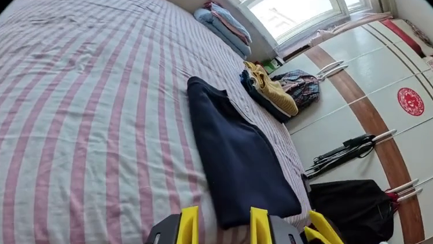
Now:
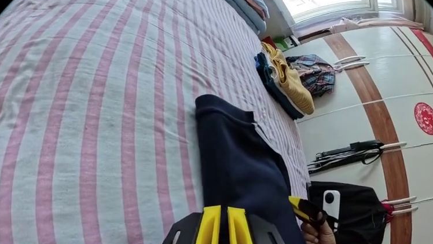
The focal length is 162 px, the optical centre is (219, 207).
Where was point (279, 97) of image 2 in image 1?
[263, 101]
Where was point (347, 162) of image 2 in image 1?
[344, 160]
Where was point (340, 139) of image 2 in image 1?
[333, 141]
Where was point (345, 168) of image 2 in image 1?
[343, 167]
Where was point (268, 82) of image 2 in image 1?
[251, 90]
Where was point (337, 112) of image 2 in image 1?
[326, 117]
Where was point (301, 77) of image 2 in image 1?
[289, 91]
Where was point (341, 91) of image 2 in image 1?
[327, 97]
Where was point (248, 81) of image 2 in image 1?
[230, 86]
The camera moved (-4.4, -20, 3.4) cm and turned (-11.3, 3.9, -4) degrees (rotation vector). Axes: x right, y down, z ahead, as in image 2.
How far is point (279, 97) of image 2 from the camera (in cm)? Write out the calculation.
Match in image 1: (263, 101)
Lens distortion: too large to triangulate
Depth: about 65.9 cm
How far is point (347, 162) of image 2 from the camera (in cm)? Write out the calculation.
Match in image 1: (344, 160)
Lens distortion: too large to triangulate
Depth: about 125.1 cm
